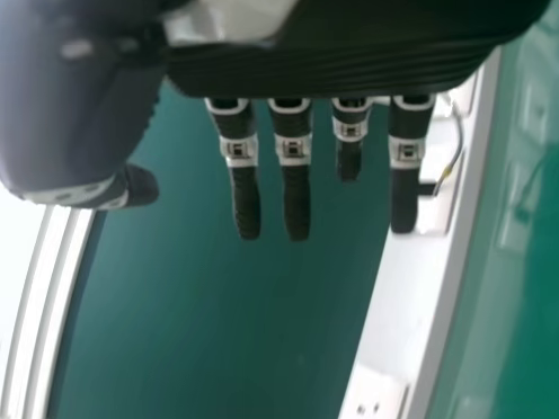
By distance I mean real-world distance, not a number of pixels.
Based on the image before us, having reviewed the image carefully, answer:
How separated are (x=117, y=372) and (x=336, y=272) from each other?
0.355m

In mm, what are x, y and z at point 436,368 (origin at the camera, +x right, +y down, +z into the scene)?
(171, 177, 430)

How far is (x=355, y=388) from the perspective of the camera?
1.625 feet

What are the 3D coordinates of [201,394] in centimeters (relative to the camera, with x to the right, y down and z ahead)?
(-11.2, 25.9, 56.1)

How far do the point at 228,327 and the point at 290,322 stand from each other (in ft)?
0.285

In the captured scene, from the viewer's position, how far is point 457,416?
37.8 cm

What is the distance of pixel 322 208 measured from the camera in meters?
0.591

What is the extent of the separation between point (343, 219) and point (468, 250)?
18.8 cm

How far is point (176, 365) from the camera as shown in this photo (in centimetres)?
57.5

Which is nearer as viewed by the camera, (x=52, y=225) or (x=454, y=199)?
(x=454, y=199)

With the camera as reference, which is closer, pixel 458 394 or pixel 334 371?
pixel 458 394

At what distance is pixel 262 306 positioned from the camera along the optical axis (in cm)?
57.5

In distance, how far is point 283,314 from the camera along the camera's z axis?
56.8 centimetres

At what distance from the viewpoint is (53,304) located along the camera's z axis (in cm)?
62.2

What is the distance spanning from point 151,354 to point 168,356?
27 mm

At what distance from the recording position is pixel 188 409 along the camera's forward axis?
559 millimetres

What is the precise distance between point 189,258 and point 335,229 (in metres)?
0.212

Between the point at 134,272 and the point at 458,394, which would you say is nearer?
the point at 458,394

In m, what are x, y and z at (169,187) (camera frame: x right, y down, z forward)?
(-0.166, -0.033, 0.631)

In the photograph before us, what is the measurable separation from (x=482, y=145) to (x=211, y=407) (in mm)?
495

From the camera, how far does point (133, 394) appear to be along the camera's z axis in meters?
0.575
